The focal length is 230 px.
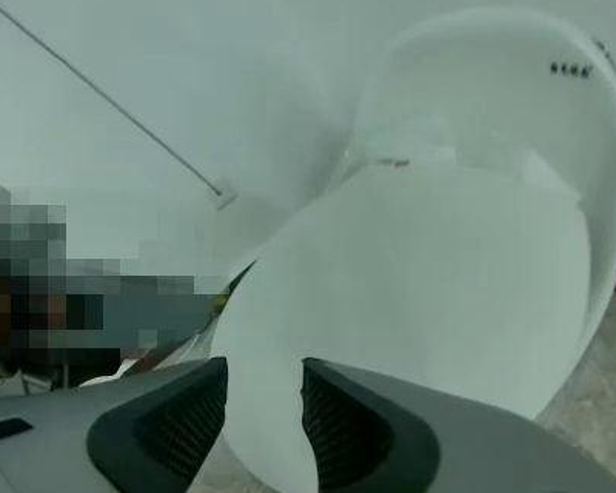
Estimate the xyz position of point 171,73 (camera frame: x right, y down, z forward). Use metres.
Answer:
(-0.403, -0.541, 0.532)

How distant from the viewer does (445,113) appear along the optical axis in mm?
293

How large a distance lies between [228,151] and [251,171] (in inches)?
4.62

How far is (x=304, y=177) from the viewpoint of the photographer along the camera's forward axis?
0.976 metres

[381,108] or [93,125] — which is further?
[93,125]

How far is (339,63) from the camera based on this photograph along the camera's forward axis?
2.360ft

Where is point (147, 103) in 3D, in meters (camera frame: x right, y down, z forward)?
(-0.477, -0.439, 0.529)

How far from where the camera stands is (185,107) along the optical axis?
0.601 metres

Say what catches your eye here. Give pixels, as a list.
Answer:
- toilet lid [435, 291]

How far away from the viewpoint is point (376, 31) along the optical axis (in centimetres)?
52.9

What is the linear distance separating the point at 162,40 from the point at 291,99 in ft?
1.644

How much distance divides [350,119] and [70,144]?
101.9 centimetres

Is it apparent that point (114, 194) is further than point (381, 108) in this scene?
Yes

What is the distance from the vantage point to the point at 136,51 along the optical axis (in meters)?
0.441

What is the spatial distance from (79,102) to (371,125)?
2.609 feet

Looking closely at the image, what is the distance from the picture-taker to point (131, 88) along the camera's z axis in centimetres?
48.3

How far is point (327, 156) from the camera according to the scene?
39.34 inches

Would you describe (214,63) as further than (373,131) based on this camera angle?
Yes
